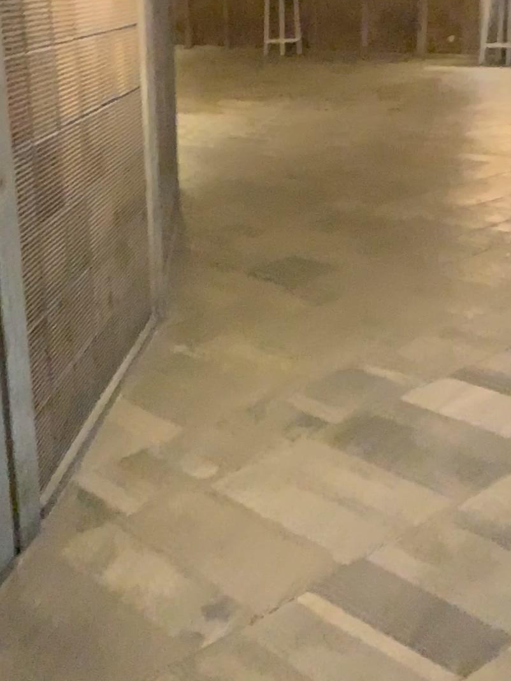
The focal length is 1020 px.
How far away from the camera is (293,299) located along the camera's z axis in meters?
4.79

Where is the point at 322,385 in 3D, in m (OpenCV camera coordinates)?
(0.25, 0.16, 3.87)

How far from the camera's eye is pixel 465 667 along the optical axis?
2352mm

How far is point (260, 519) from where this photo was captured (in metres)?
2.95

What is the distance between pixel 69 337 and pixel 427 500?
1194 millimetres

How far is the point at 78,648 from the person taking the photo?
7.87 feet

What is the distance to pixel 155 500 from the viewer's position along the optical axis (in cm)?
305

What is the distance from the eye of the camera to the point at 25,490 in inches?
111

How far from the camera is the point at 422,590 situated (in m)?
2.62

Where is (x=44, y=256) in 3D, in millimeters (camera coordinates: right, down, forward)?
(-618, -246, 2950)

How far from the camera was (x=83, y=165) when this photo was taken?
10.9ft

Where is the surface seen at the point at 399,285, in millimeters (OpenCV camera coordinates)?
(690, -271, 4972)

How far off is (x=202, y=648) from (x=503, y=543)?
0.90 m

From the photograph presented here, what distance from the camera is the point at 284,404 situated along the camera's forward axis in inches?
146
